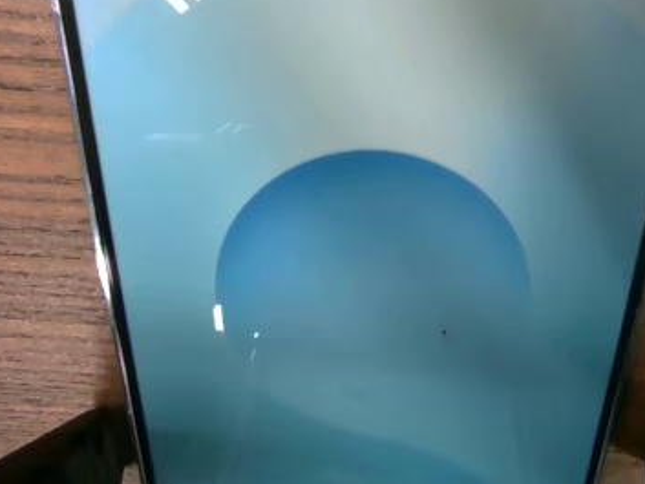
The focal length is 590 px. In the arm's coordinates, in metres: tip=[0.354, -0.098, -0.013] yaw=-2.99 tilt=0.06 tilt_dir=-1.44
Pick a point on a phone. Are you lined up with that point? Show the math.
Phone: pixel (384, 81)
Spot straight below the gripper: (382, 438)
Gap right in the image ≈ 0.000 m
Gap up in the image ≈ 0.057 m
Image right, in the arm's axes = (cos(yaw), sin(yaw)) = (cos(-2.99), sin(-2.99)) = (-0.989, -0.151)
Image up, in the arm's axes = (-sin(yaw), cos(yaw)) = (0.151, -0.989)
Move = gap right × image right + gap up × image up = 0.000 × (-0.989, -0.151) + 0.057 × (0.151, -0.989) = (0.009, -0.056) m
New position = tip + move = (0.354, -0.098) + (0.009, -0.056) = (0.363, -0.154) m
Distance to move = √(0.009² + (-0.056)²) = 0.057 m
Lined up (within 0.02 m)? 0.057 ≥ 0.02, so no
